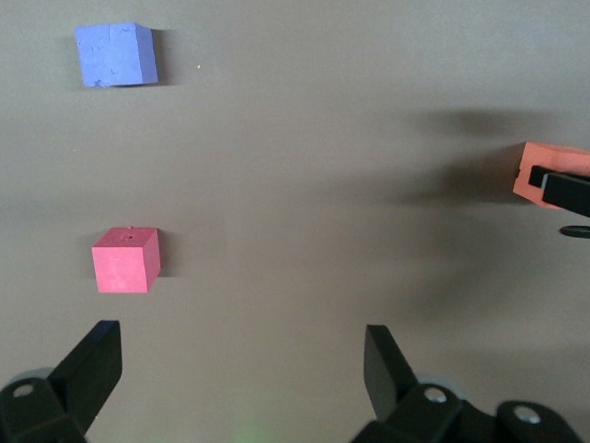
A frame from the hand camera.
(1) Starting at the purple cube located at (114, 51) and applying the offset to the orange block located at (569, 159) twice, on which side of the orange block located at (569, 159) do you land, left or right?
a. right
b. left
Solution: a
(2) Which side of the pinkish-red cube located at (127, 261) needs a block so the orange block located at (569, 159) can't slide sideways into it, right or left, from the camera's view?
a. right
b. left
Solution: a
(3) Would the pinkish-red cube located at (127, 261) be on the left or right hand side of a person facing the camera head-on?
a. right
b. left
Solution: a
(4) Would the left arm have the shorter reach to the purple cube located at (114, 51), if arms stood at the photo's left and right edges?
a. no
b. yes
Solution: b
